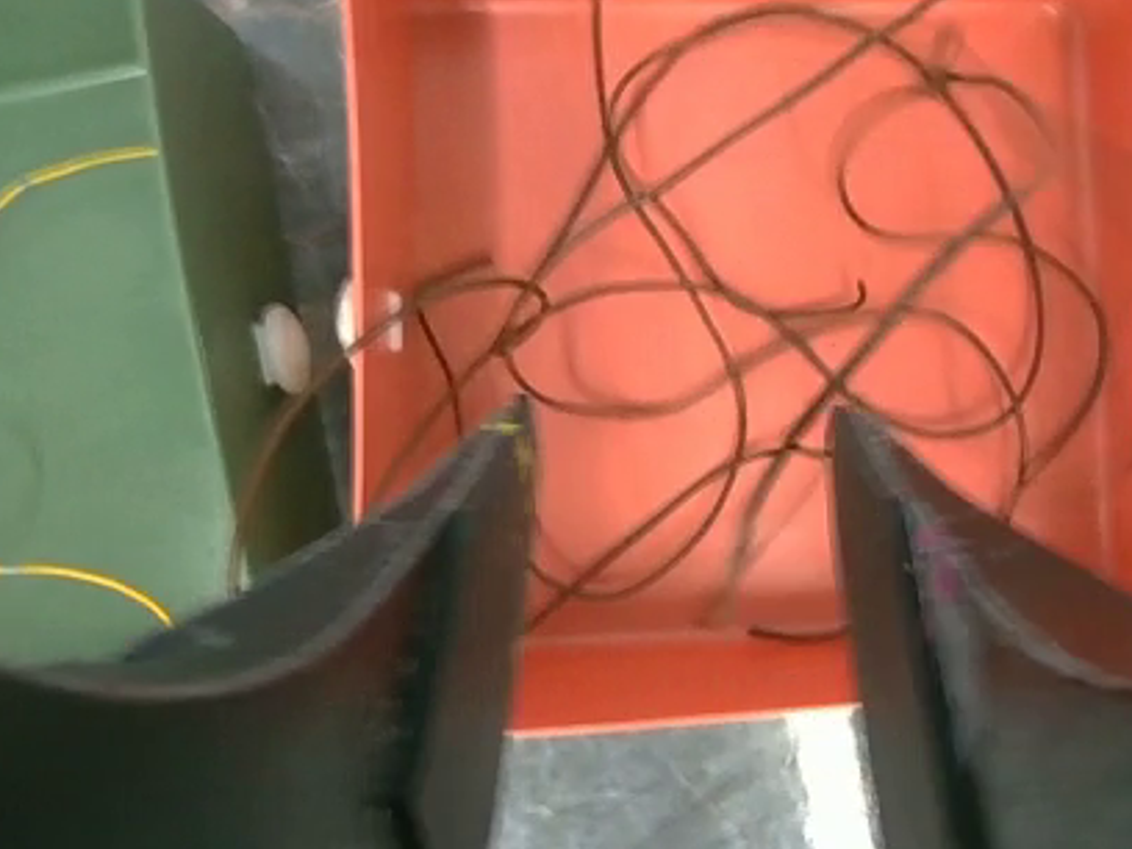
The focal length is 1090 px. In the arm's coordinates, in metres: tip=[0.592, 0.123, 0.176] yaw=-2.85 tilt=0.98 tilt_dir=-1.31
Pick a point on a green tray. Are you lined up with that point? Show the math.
Green tray: at (106, 398)
Where the gripper would land if it went straight down: (659, 423)
Error right in the image: about -0.148 m
Error up in the image: about 0.007 m
Image right, in the arm's axes = (cos(yaw), sin(yaw)) = (cos(-2.85), sin(-2.85)) = (-0.958, -0.287)
Image up, in the arm's axes = (-sin(yaw), cos(yaw)) = (0.287, -0.958)
Move = error right * image right + error up * image up = -0.148 * (-0.958, -0.287) + 0.007 * (0.287, -0.958) = (0.144, 0.036) m
Goal = tip + move = (0.592, 0.123) + (0.144, 0.036) = (0.736, 0.159) m
Distance to move = sqrt(0.144^2 + 0.036^2) = 0.148 m
Lined up (within 0.02 m)? 0.148 >= 0.02, so no
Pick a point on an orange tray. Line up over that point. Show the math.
Orange tray: at (464, 1)
Where the gripper would land if it went straight down: (659, 423)
Error right in the image: about -0.053 m
Error up in the image: about 0.115 m
Image right, in the arm's axes = (cos(yaw), sin(yaw)) = (cos(-2.85), sin(-2.85)) = (-0.958, -0.287)
Image up, in the arm's axes = (-sin(yaw), cos(yaw)) = (0.287, -0.958)
Move = error right * image right + error up * image up = -0.053 * (-0.958, -0.287) + 0.115 * (0.287, -0.958) = (0.084, -0.095) m
Goal = tip + move = (0.592, 0.123) + (0.084, -0.095) = (0.676, 0.028) m
Distance to move = sqrt(0.084^2 + (-0.095)^2) = 0.127 m
Lined up before moving (within 0.02 m)? 0.127 >= 0.02, so no
